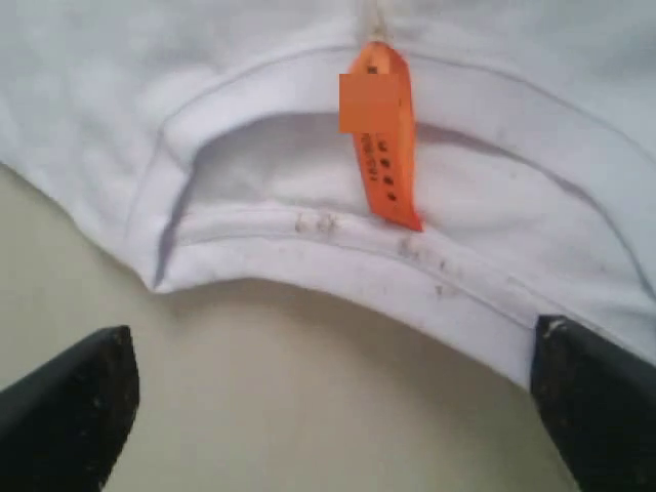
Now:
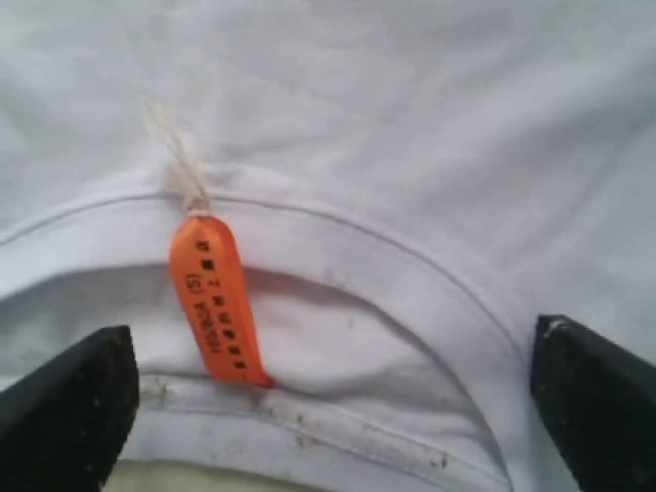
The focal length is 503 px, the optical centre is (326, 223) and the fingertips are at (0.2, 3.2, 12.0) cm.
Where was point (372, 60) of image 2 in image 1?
out of view
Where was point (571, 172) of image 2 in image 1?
out of view
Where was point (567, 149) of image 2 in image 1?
out of view
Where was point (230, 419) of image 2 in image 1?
[380, 259]
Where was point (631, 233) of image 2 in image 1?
out of view
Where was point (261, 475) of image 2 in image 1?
[398, 320]
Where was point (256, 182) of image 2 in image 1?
[443, 39]
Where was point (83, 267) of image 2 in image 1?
[285, 111]
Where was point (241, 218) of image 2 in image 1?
[423, 74]
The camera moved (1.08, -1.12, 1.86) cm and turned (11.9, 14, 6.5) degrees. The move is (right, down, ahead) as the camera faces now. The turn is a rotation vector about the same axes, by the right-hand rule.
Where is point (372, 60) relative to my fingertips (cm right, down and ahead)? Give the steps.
Match in image 1: out of view, so can't triangulate
Estimated depth ≈ 13.1 cm
Right of the camera = (x − centre x) × depth / focal length = (372 − 326) × 13.1 / 503 = 1.2 cm
Down from the camera = (y − centre y) × depth / focal length = (60 − 223) × 13.1 / 503 = -4.2 cm
Offset = (right, down, depth) − fingertips = (1.2, -4.2, 13.1) − (0.2, 3.2, 12.0) = (1.0, -7.4, 1.1) cm
Is that point where the fingertips would close? no
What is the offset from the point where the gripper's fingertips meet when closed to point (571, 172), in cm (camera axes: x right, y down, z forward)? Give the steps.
Match in image 1: out of view, so can't triangulate
Estimated depth ≈ 12.8 cm
Right of the camera = (x − centre x) × depth / focal length = (571 − 326) × 12.8 / 503 = 6.2 cm
Down from the camera = (y − centre y) × depth / focal length = (172 − 223) × 12.8 / 503 = -1.3 cm
Offset = (right, down, depth) − fingertips = (6.2, -1.3, 12.8) − (0.2, 3.2, 12.0) = (6.0, -4.5, 0.8) cm
Is that point where the fingertips would close? no
